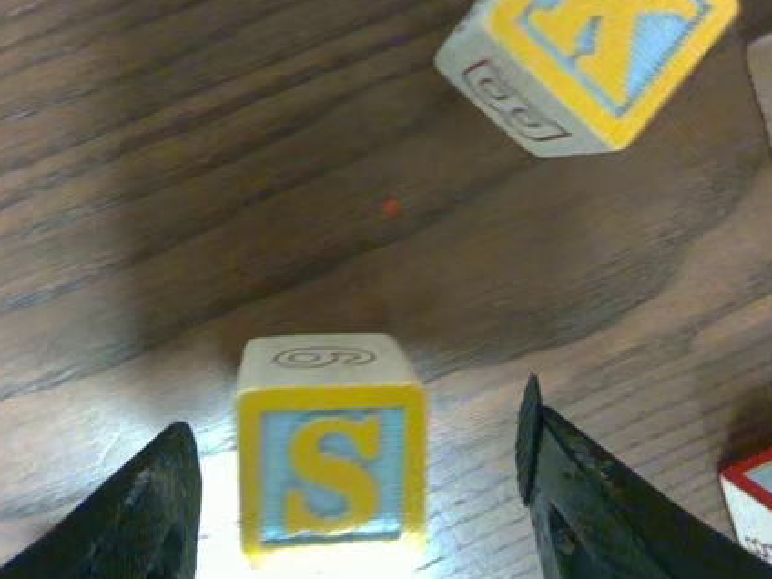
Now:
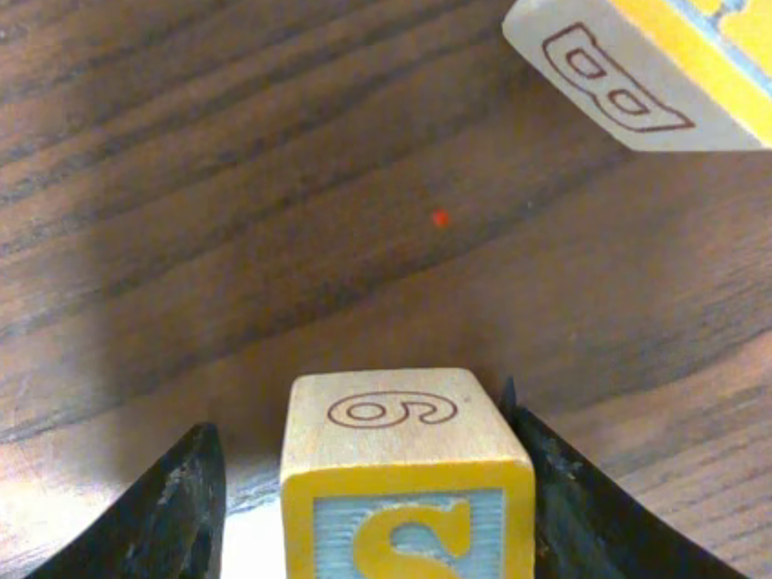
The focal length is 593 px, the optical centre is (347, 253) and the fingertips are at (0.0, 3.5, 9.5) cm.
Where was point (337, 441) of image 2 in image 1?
[279, 375]
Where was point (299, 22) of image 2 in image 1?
[279, 52]
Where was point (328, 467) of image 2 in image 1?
[269, 388]
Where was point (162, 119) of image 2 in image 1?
[169, 125]
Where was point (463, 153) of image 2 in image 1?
[407, 156]
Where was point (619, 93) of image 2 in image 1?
[519, 111]
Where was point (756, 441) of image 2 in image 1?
[640, 390]
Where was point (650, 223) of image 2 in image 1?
[554, 213]
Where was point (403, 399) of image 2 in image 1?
[334, 351]
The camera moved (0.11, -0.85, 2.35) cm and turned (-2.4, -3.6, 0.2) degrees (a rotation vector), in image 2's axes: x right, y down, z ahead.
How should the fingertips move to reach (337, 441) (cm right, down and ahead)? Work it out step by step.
Match in image 1: (279, 375)
Lens distortion: small
With the camera's turn undone = (279, 375) rotated by (2.4, 3.6, -0.2) degrees = (317, 349)
Disparity in y = 349 − 441 = -92 px
Pixels from centre = 349 − 253 = 96 px
Depth = (focal length × move down − pixels from centre × move ahead) / disparity = (593 × (-0.85) − 96 × 2.35) / (-92) = (-504.05 − 225.6) / (-92) = -729.65 / (-92) = 7.9 cm
Right of the camera = (x − centre x) × depth / focal length = (337 − 347) × 7.9 / 593 = -0.1 cm
Down from the camera = (y − centre y) × depth / focal length = (441 − 253) × 7.9 / 593 = 2.5 cm
From the fingertips = (right, down, depth) − fingertips = (-0.1, 2.5, 7.9) − (0.0, 3.5, 9.5) = (-0.1, -1.0, -1.6) cm
Would closing now pinch that exact spot? maybe
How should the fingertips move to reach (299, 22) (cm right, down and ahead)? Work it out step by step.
Match in image 1: (279, 52)
Lens distortion: small
With the camera's turn undone = (279, 52) rotated by (2.4, 3.6, -0.2) degrees = (315, 25)
Disparity in x = 315 − 299 = 16 px
Pixels from centre = 315 − 347 = -32 px
Depth = (focal length × move right − pixels from centre × move ahead) / disparity = (593 × 0.11 − (-32) × 2.35) / 16 = (65.23 − (-75.2)) / 16 = 140.43 / 16 = 8.8 cm
Right of the camera = (x − centre x) × depth / focal length = (299 − 347) × 8.8 / 593 = -0.7 cm
Down from the camera = (y − centre y) × depth / focal length = (22 − 253) × 8.8 / 593 = -3.4 cm
From the fingertips = (right, down, depth) − fingertips = (-0.7, -3.4, 8.8) − (0.0, 3.5, 9.5) = (-0.7, -6.9, -0.7) cm
Would closing now pinch that exact spot? no
